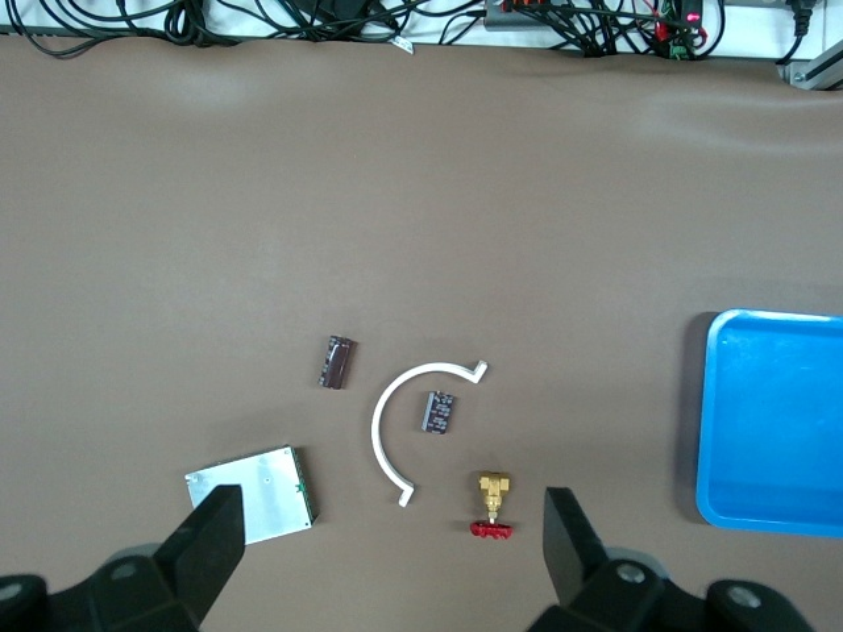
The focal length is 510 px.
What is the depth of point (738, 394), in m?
0.635
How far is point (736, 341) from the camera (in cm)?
63.8
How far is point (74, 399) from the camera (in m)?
0.635
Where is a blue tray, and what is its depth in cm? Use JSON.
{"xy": [777, 421], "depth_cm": 63.5}
